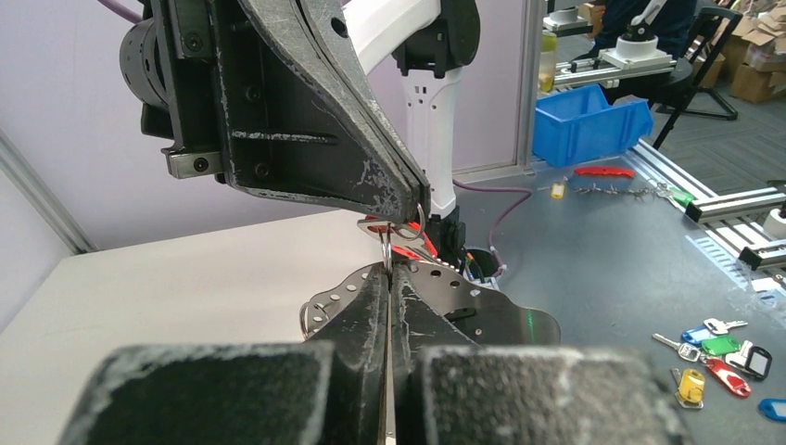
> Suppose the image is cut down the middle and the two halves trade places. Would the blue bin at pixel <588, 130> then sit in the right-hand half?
no
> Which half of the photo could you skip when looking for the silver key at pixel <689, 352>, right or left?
left
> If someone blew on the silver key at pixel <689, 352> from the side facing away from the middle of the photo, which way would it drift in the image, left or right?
left
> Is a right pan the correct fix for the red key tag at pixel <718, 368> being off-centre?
yes
